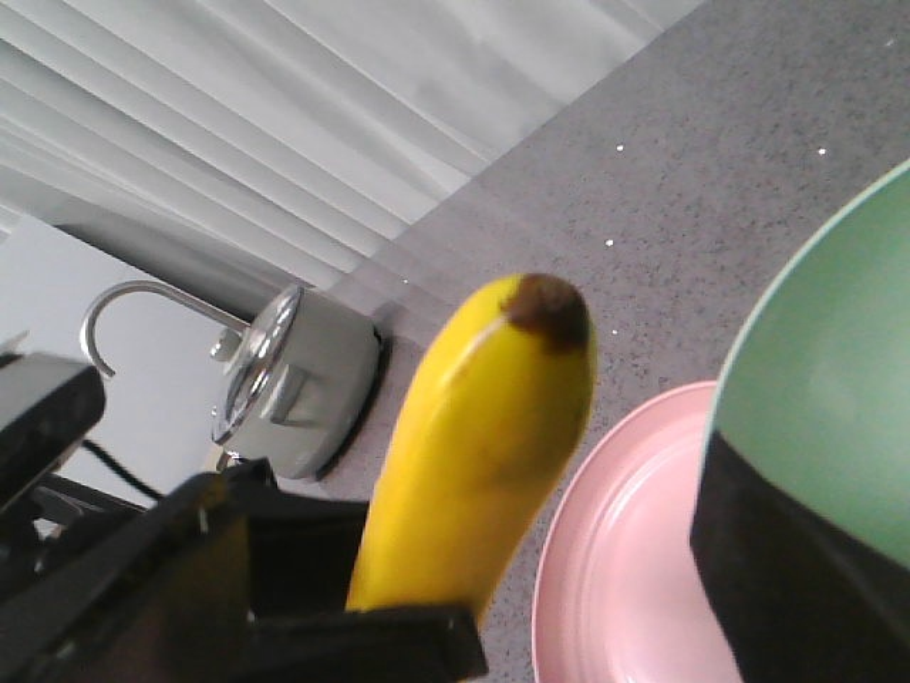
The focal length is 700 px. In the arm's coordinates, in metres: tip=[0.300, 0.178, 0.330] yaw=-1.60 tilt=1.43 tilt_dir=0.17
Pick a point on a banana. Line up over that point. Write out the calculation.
Banana: at (498, 401)
Going straight down, the gripper lands: right of the picture
Offset right in the picture ≈ 0.017 m (measured parallel to the ground, though from here the point appears left of the landing spot)
Offset up in the picture ≈ 0.009 m
Picture right, in the arm's axes = (cos(yaw), sin(yaw)) = (cos(-1.60), sin(-1.60)) = (-0.029, -1.000)
Picture up, in the arm's axes = (-sin(yaw), cos(yaw)) = (1.000, -0.029)
Move = offset right × picture right + offset up × picture up = 0.017 × (-0.029, -1.000) + 0.009 × (1.000, -0.029) = (0.009, -0.017) m
Goal = tip + move = (0.300, 0.178) + (0.009, -0.017) = (0.309, 0.161) m
Distance to move = √(0.009² + (-0.017)²) = 0.019 m
Lined up before the move (within 0.02 m)? 0.019 < 0.02, so yes
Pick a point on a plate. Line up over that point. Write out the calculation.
Plate: at (623, 615)
Going straight down, the gripper lands: right of the picture
Offset right in the picture ≈ -0.151 m
Offset up in the picture ≈ 0.145 m
Picture right, in the arm's axes = (cos(yaw), sin(yaw)) = (cos(-1.60), sin(-1.60)) = (-0.029, -1.000)
Picture up, in the arm's axes = (-sin(yaw), cos(yaw)) = (1.000, -0.029)
Move = offset right × picture right + offset up × picture up = -0.151 × (-0.029, -1.000) + 0.145 × (1.000, -0.029) = (0.149, 0.147) m
Goal = tip + move = (0.300, 0.178) + (0.149, 0.147) = (0.449, 0.325) m
Distance to move = √(0.149² + 0.147²) = 0.209 m
Lined up before the move (within 0.02 m)? 0.209 ≥ 0.02, so no
